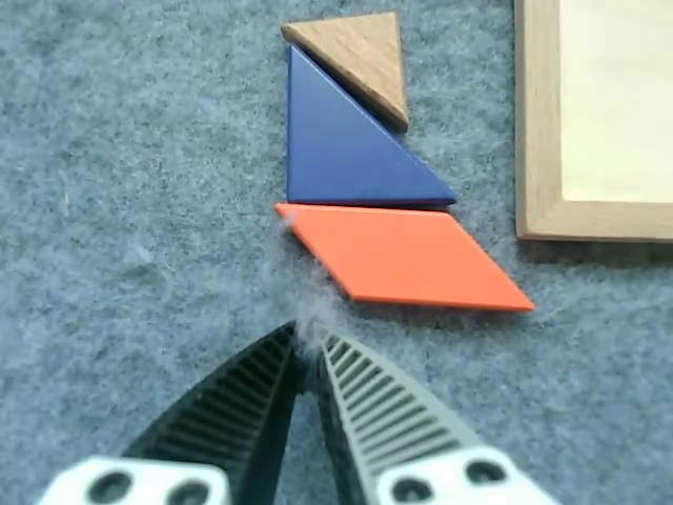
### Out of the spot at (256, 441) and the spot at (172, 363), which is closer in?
It's the spot at (256, 441).

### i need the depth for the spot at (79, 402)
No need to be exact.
5 inches, roughly.

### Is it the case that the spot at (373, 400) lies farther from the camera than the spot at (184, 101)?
No.

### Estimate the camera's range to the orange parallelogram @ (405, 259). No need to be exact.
5 inches.

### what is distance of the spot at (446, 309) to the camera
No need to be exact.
5 inches or so.

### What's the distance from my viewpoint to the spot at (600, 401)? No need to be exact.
Approximately 5 inches.

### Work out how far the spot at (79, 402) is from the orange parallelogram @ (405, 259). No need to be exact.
I'd say 4 inches.

